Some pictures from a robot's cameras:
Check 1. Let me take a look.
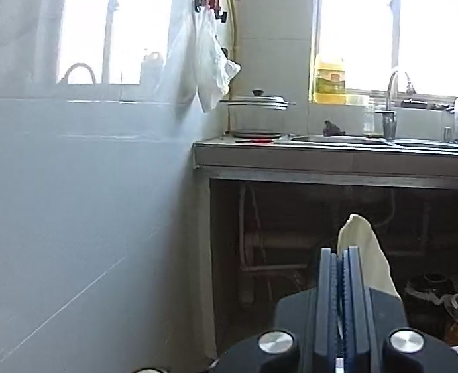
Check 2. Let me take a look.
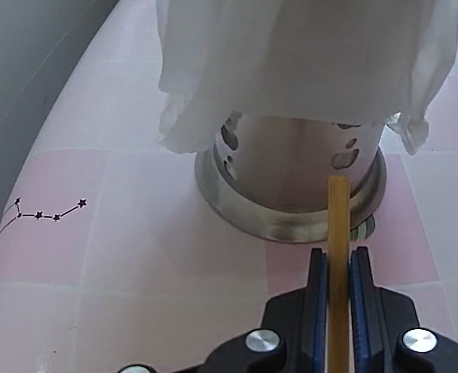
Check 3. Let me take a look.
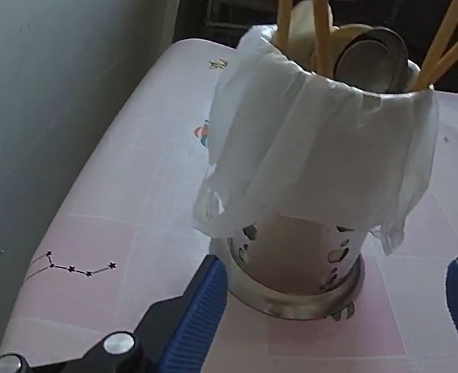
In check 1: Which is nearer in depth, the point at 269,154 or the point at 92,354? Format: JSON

{"value": "point at 92,354"}

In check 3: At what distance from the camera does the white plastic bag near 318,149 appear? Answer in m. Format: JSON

{"value_m": 0.19}

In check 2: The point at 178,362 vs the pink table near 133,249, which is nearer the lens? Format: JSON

{"value": "point at 178,362"}

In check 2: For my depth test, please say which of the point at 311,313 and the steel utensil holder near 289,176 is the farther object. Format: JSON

{"value": "steel utensil holder near 289,176"}

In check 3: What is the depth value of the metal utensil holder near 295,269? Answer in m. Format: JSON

{"value_m": 0.25}

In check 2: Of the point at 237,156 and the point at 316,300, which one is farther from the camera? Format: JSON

{"value": "point at 237,156"}

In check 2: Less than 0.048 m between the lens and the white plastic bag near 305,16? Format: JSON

{"value": false}

